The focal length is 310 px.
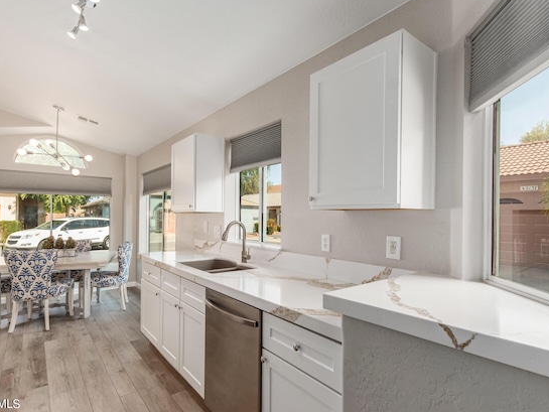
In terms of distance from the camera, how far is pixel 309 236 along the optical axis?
2179mm

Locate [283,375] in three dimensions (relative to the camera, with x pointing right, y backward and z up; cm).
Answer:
(4, -138, -75)

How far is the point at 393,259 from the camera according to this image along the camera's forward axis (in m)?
1.66

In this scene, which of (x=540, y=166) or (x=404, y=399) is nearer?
(x=404, y=399)

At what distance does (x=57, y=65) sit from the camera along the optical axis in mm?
2911

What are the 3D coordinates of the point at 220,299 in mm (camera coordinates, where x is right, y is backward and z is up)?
(-319, -1834, -548)

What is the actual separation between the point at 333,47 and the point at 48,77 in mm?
2931

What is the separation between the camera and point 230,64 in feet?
7.95

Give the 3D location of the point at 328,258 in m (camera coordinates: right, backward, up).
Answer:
(0.35, -2.01, -0.33)

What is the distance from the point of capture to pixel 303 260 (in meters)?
2.19

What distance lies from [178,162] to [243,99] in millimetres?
988

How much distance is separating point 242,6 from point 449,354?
6.30ft

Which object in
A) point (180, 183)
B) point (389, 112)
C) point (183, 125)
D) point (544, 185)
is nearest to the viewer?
point (544, 185)

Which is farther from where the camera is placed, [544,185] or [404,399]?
[544,185]

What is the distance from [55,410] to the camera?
2.10m

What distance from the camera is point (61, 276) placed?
4.32 m

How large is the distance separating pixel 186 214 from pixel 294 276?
2350mm

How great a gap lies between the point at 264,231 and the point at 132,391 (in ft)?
5.28

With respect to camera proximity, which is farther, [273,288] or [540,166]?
[273,288]

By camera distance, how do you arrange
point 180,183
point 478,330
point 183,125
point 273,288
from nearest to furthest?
point 478,330
point 273,288
point 180,183
point 183,125

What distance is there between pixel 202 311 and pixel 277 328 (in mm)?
782

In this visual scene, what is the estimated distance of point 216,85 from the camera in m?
2.79

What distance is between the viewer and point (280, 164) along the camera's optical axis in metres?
2.68
